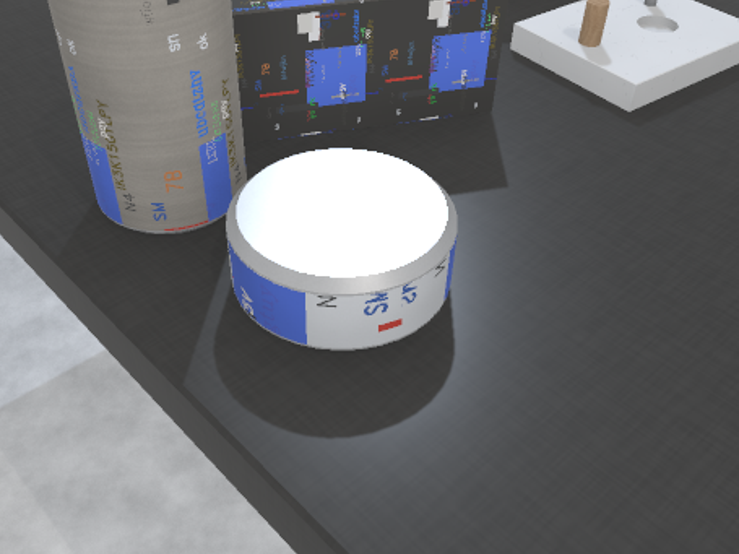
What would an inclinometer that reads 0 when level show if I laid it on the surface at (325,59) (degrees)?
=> 90
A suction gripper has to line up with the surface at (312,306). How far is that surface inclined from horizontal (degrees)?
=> 90
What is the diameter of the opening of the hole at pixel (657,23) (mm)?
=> 22
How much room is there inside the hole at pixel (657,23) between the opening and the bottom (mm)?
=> 5
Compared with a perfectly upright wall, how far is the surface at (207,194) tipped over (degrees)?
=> 0
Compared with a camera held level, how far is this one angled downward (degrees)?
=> 42
